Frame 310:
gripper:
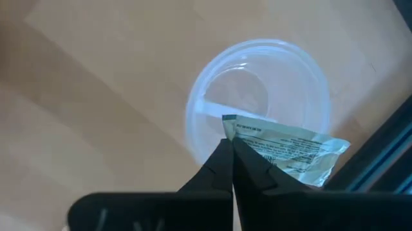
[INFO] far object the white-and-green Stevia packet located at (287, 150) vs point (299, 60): point (299, 60)
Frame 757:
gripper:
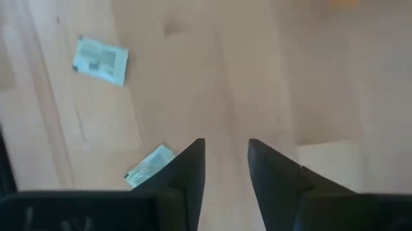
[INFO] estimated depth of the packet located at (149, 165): 204 mm
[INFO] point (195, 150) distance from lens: 85 mm
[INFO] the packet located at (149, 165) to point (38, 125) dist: 142 mm
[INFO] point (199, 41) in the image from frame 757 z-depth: 177 mm
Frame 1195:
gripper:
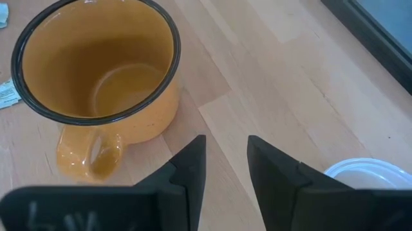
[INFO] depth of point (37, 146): 208 mm
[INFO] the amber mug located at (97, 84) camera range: 225 mm
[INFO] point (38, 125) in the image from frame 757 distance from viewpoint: 232 mm
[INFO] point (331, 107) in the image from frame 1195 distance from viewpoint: 242 mm
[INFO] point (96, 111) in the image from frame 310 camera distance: 171 mm
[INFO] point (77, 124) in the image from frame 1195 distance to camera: 123 mm
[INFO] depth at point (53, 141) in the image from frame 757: 230 mm
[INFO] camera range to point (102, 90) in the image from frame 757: 207 mm
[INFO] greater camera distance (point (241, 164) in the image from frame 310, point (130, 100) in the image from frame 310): point (130, 100) in the image from frame 310
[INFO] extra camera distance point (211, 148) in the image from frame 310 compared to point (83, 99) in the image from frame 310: 31 mm
